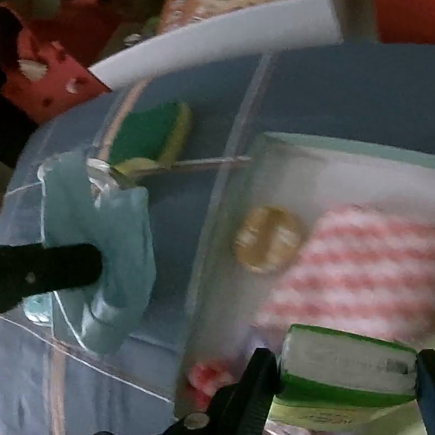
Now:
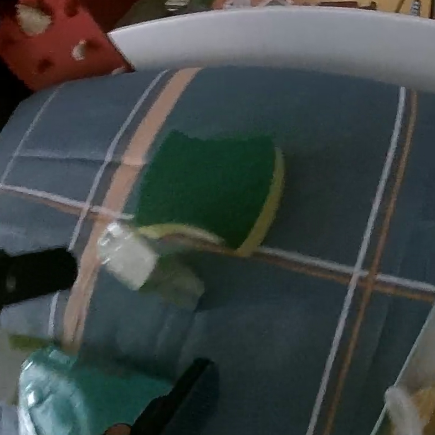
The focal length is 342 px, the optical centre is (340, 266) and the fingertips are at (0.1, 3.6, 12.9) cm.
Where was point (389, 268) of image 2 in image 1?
[246, 152]
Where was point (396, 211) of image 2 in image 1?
[254, 119]
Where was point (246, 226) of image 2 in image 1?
[162, 147]
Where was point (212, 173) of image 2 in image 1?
[146, 127]
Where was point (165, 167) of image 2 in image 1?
[123, 136]
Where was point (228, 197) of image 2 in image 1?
[152, 136]
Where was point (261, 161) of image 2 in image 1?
[171, 112]
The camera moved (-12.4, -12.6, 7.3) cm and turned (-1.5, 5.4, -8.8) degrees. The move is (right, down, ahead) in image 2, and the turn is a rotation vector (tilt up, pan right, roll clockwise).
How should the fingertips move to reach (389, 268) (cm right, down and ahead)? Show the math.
Same point in image 1: (246, 152)
Lens distortion: large, but it mostly cancels out here
Corrected for the turn = (246, 152) rotated by (1.5, -5.4, 8.8) degrees = (230, 122)
Disparity in x = 230 - 389 = -159 px
Pixels from centre = 230 - 340 = -110 px
Depth = (focal length * move right - pixels from centre * move ahead) / disparity = (342 * (-12.4) - (-110) * 7.3) / (-159) = (-4240.8 - (-803)) / (-159) = -3437.8 / (-159) = 21.6 cm
Right of the camera = (x - centre x) * depth / focal length = (389 - 340) * 21.6 / 342 = 3.1 cm
Down from the camera = (y - centre y) * depth / focal length = (268 - 266) * 21.6 / 342 = 0.1 cm
From the fingertips = (right, down, depth) - fingertips = (3.1, 0.1, 21.6) - (0.1, 3.6, 12.9) = (3.0, -3.5, 8.7) cm
Between the fingers? no
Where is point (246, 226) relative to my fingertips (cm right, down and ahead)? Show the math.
Same point in image 1: (162, 147)
Lens distortion: too large to triangulate
Estimated depth ≈ 19.1 cm
Right of the camera ≈ -5.4 cm
Down from the camera ≈ -2.3 cm
From the fingertips = (right, down, depth) - fingertips = (-5.4, -2.3, 19.1) - (0.1, 3.6, 12.9) = (-5.5, -5.9, 6.2) cm
Between the fingers? no
